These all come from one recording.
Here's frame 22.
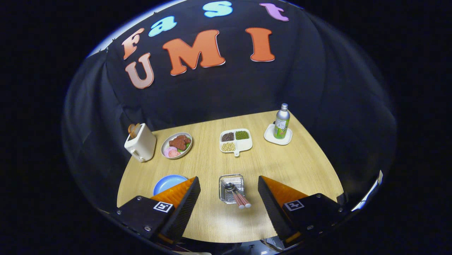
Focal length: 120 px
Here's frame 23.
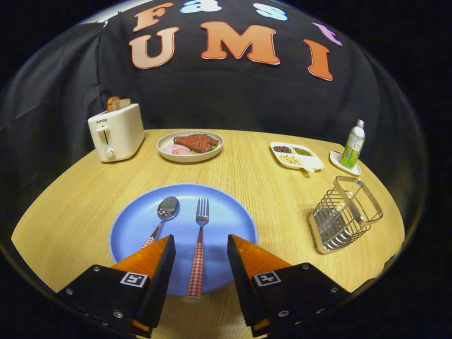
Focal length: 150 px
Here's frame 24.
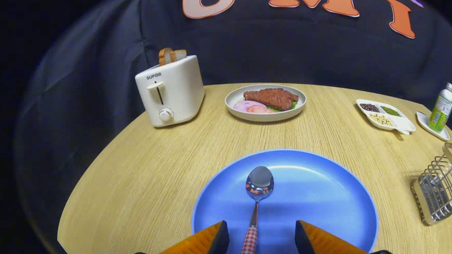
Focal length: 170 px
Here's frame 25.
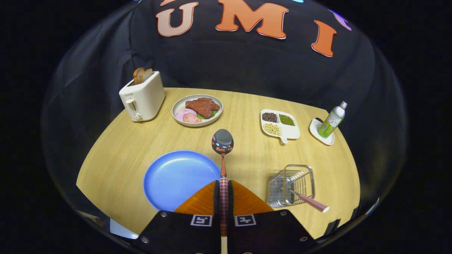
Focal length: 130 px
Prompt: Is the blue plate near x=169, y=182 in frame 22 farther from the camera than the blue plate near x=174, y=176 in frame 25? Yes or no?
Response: Yes

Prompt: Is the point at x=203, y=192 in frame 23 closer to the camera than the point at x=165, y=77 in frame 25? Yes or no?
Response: Yes

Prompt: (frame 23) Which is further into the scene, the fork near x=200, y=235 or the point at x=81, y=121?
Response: The point at x=81, y=121

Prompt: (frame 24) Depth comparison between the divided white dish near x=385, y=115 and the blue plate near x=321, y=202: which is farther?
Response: The divided white dish

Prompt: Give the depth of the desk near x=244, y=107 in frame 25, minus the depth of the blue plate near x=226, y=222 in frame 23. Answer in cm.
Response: 32.7 cm

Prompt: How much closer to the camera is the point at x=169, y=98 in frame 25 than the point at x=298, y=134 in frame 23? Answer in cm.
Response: 14.7 cm

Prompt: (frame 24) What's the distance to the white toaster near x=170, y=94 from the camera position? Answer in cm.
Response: 36.4 cm

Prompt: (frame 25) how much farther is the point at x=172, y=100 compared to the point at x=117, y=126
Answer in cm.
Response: 16.1 cm

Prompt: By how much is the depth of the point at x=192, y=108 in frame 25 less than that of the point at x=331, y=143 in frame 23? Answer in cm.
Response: 13.8 cm

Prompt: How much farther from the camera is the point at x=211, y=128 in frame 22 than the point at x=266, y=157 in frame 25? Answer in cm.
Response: 36.2 cm

